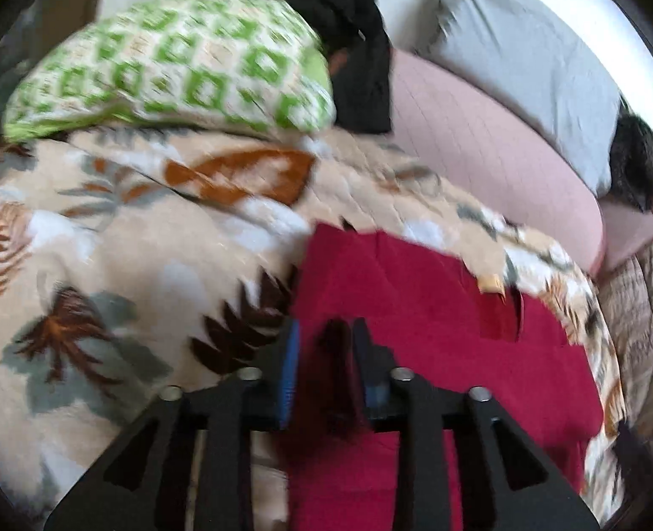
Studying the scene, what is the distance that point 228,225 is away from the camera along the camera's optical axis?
0.622 feet

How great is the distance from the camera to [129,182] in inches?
7.27

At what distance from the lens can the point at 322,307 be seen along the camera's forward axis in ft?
0.490

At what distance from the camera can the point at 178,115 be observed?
8.05 inches

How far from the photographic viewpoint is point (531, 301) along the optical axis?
0.270 m

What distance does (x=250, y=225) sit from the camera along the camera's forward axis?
0.644 feet

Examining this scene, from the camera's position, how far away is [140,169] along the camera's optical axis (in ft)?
0.640

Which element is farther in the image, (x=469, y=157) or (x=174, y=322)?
(x=469, y=157)

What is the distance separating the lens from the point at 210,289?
0.158 metres

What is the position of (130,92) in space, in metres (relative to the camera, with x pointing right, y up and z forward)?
(-0.202, 0.179, 0.166)

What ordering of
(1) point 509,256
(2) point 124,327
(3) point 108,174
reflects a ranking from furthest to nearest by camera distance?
(1) point 509,256, (3) point 108,174, (2) point 124,327

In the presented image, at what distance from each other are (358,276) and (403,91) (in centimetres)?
32.3

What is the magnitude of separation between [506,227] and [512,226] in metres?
0.015

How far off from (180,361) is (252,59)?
0.840 feet

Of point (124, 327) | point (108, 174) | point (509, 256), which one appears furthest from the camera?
point (509, 256)

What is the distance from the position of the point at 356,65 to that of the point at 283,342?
1.318ft

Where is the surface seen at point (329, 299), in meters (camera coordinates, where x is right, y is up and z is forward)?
(0.002, -0.020, 0.153)

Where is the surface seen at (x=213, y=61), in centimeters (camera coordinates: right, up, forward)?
(-10.6, 19.3, 17.2)

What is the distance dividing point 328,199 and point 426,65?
34.8cm

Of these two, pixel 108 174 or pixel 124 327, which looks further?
pixel 108 174

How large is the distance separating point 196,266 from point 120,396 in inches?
3.91

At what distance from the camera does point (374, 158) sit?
1.104 feet

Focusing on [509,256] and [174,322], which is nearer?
[174,322]
